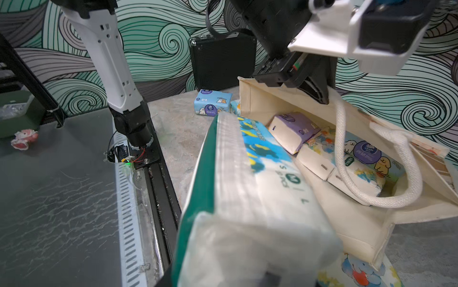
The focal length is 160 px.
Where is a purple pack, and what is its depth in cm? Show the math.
Pixel: (292, 132)
Endpoints: (279, 114), (305, 141)
Size in pixels = sqrt((305 - 279)^2 + (141 - 114)^2) = 37 px
Real size: about 7.7 cm
Depth = focal length * real size / size in pixels = 160 * 7.7 / 37 = 33.3 cm
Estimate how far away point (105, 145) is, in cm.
52.2
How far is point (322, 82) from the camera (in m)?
0.201
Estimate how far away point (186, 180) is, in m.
0.440
